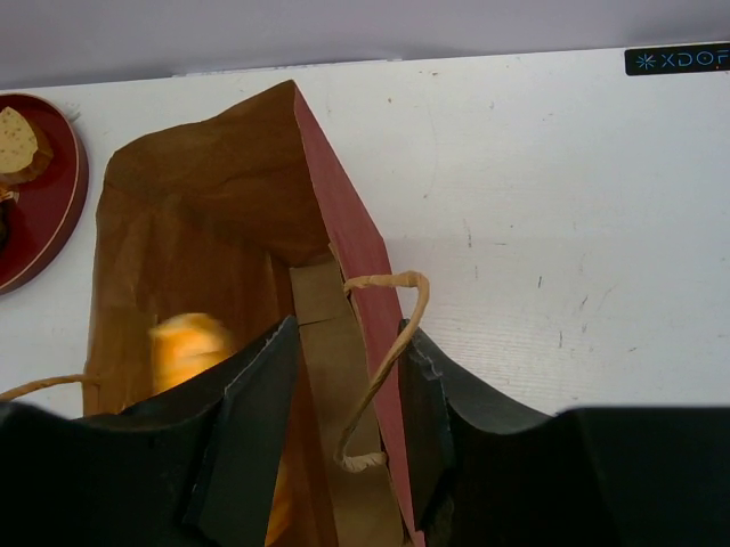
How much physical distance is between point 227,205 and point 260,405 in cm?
27.3

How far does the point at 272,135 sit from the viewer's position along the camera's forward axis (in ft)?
0.90

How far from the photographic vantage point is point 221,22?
0.52 m

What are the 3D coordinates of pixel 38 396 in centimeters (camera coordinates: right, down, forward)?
(-39.2, 13.9, 52.9)

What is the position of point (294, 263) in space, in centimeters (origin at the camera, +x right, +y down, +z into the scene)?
(-7.7, -1.8, 48.8)

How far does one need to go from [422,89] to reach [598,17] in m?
0.19

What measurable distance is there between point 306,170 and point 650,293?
0.35 metres

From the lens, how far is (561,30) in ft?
1.57

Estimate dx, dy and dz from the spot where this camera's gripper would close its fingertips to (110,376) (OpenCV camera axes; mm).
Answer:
(-132, 36, 91)

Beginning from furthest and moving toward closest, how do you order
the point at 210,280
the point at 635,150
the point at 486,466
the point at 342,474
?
the point at 635,150, the point at 342,474, the point at 210,280, the point at 486,466

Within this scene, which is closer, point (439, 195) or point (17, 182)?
point (439, 195)

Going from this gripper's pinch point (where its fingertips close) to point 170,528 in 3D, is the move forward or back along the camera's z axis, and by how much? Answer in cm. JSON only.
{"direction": "back", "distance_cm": 8.8}

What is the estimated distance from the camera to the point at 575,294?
0.44 metres

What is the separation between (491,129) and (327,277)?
0.807 feet

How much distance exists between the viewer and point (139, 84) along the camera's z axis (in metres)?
0.61

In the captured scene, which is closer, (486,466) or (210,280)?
(486,466)

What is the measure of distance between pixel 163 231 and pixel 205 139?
0.257 ft

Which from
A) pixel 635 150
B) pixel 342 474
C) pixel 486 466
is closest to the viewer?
pixel 486 466

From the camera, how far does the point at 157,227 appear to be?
0.30 metres

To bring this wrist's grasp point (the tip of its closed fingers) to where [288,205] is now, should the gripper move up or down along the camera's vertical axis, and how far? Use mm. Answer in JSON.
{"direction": "up", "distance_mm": 78}

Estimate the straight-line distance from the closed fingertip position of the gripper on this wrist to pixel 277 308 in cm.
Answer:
30.8

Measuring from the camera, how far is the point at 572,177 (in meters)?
0.47

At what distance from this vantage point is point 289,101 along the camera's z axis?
0.25 metres

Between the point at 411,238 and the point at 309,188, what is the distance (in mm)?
169

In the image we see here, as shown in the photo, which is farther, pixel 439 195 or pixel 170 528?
pixel 439 195

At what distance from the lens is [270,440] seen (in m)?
0.11

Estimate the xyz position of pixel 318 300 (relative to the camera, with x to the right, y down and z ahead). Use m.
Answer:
(-0.050, 0.022, 0.485)
